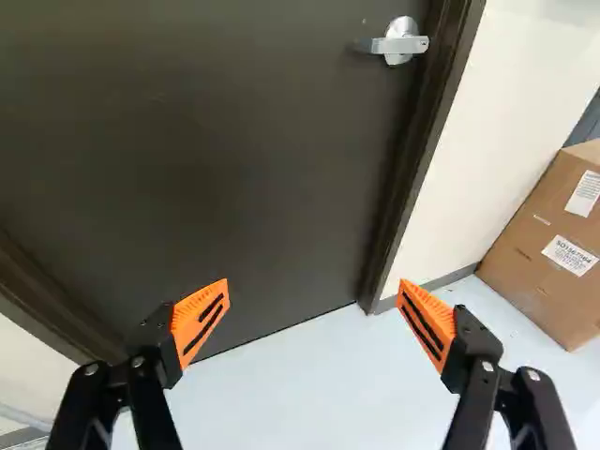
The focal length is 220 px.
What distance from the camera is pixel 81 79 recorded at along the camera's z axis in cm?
32.8

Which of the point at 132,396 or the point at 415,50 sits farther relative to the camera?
the point at 415,50

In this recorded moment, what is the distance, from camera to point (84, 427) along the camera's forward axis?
3.07 inches

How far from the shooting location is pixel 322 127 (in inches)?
20.34

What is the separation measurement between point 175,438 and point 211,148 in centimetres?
48.0

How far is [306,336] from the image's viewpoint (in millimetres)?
965

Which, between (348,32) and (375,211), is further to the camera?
(375,211)

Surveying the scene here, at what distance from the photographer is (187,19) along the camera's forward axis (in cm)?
33.4

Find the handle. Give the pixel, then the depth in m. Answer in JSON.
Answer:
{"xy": [402, 42], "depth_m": 0.402}

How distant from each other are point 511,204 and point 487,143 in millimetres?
465

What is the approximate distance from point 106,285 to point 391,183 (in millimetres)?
824

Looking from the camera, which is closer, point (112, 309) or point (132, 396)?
point (132, 396)

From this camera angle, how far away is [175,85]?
0.38m

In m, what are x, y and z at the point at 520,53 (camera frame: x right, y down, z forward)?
(0.515, -0.438, 0.521)

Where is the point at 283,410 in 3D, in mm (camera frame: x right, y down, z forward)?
(-86, 609, 768)

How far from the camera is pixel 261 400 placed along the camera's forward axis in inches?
31.01

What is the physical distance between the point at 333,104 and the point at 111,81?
39.8cm

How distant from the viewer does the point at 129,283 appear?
0.58 m
